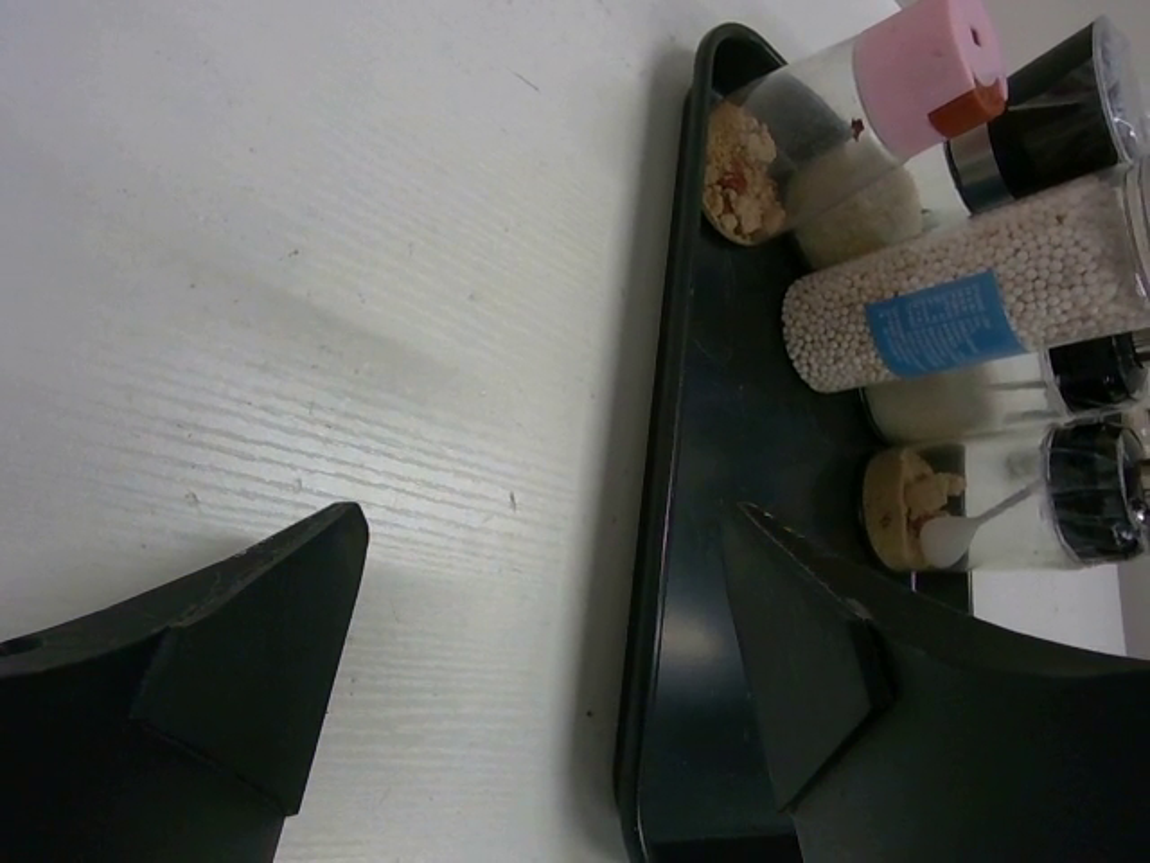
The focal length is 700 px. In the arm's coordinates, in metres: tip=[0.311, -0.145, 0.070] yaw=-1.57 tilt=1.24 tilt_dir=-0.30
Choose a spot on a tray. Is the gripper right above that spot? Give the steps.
Tray: pixel (656, 540)
Where the gripper would land: (405, 540)
Gap right in the image ≈ 0.083 m
Gap up in the image ≈ 0.004 m
Image right, in the arm's axes = (cos(yaw), sin(yaw)) = (cos(-1.57), sin(-1.57)) = (0.001, -1.000)
Image up, in the arm's axes = (-sin(yaw), cos(yaw)) = (1.000, 0.001)
Move = gap right × image right + gap up × image up = 0.083 × (0.001, -1.000) + 0.004 × (1.000, 0.001) = (0.004, -0.083) m
Target = tip + move = (0.311, -0.145) + (0.004, -0.083) = (0.315, -0.228) m
Distance to move = √(0.004² + (-0.083)²) = 0.083 m
Lined up (within 0.02 m)? 0.083 ≥ 0.02, so no
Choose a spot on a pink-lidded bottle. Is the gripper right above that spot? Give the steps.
Pink-lidded bottle: pixel (899, 72)
Where the gripper would land: (405, 540)
Gap right in the image ≈ 0.120 m
Gap up in the image ≈ 0.156 m
Image right, in the arm's axes = (cos(yaw), sin(yaw)) = (cos(-1.57), sin(-1.57)) = (0.001, -1.000)
Image up, in the arm's axes = (-sin(yaw), cos(yaw)) = (1.000, 0.001)
Move = gap right × image right + gap up × image up = 0.120 × (0.001, -1.000) + 0.156 × (1.000, 0.001) = (0.156, -0.120) m
Target = tip + move = (0.311, -0.145) + (0.156, -0.120) = (0.467, -0.265) m
Distance to move = √(0.156² + (-0.120)²) = 0.197 m
Lined up (within 0.02 m)? 0.197 ≥ 0.02, so no
